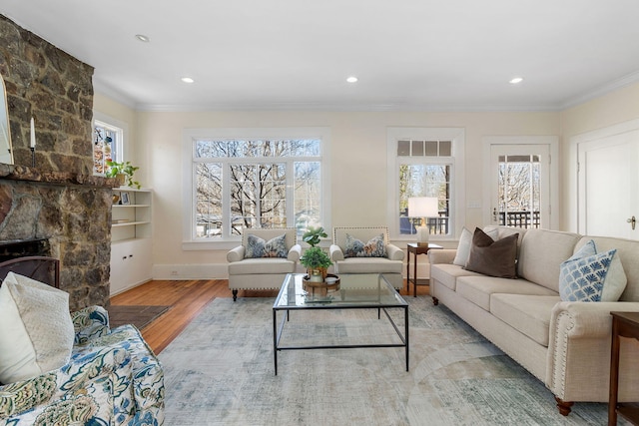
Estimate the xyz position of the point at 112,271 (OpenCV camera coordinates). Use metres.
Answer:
(-2.62, 0.74, 4.11)

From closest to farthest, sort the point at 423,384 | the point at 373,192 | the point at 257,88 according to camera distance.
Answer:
the point at 423,384 → the point at 257,88 → the point at 373,192

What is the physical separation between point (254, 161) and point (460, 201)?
324 cm

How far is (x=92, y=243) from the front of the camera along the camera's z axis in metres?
3.24

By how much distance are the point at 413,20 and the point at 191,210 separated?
3904 mm

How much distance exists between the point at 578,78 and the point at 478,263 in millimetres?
2766

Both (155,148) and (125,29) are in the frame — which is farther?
(155,148)

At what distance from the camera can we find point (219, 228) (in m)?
5.12

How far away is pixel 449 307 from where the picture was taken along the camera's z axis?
3246 mm

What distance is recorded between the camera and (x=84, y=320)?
170 cm

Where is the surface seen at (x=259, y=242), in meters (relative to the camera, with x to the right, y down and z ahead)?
(-0.80, 0.40, 4.33)

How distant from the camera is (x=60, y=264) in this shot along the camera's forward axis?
2.84m

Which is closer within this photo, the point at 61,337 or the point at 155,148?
the point at 61,337

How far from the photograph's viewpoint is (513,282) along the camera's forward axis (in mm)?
2818

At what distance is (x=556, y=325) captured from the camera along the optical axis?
1800 millimetres

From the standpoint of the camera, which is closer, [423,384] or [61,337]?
[61,337]

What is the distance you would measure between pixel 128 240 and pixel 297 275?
8.97ft

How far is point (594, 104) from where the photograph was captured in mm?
4418

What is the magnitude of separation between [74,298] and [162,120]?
9.59 ft

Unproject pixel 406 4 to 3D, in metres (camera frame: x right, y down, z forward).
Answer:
(0.67, -1.60, 2.49)

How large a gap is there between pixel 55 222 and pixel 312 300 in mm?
2313

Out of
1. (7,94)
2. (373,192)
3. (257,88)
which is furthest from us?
(373,192)

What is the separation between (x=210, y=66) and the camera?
358 cm
